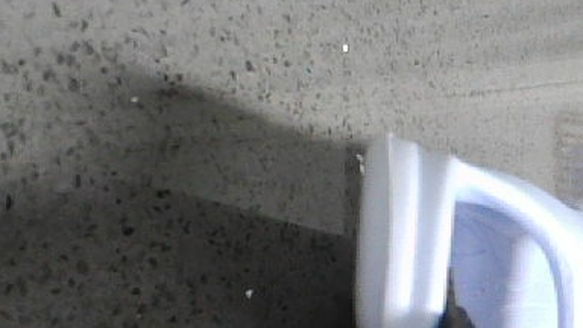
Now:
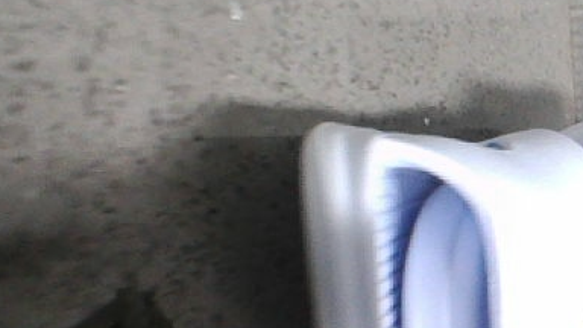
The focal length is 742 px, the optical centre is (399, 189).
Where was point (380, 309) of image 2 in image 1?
moved
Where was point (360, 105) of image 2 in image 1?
hidden
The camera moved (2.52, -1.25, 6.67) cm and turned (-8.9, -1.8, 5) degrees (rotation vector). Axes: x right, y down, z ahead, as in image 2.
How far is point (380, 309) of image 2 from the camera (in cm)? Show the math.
Match in image 1: it moved, so can't triangulate
Estimated depth ≈ 16.1 cm
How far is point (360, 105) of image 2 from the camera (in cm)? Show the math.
Match in image 1: hidden, so can't triangulate
Estimated depth ≈ 22.5 cm
